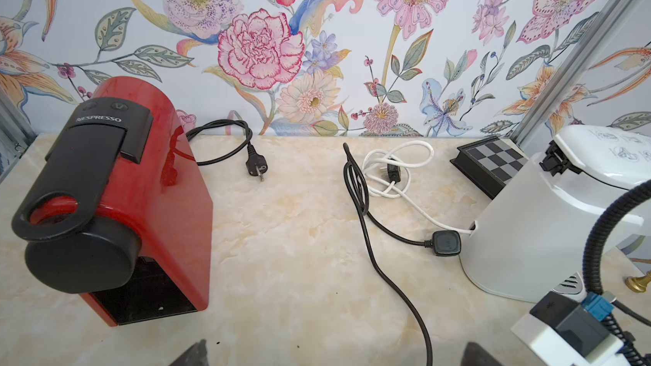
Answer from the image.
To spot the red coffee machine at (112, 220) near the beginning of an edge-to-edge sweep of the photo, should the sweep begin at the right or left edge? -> left
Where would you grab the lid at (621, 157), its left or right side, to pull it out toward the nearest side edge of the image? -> right
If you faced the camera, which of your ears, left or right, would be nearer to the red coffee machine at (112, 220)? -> right
